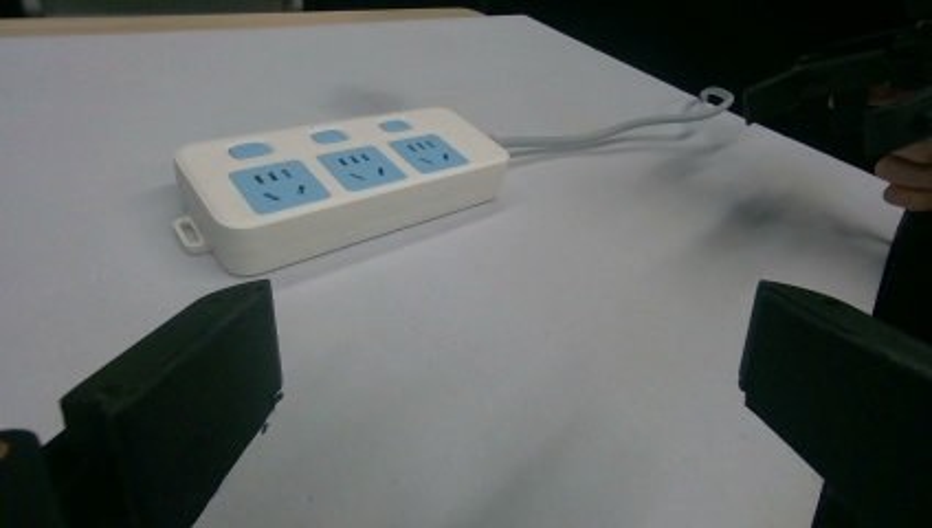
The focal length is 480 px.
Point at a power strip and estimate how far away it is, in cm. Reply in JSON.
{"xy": [295, 192], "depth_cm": 21.2}
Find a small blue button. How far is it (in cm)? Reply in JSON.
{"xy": [245, 150], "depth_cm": 22.8}
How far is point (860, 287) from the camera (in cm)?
31.9
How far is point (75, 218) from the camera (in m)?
0.21
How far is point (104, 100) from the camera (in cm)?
28.6
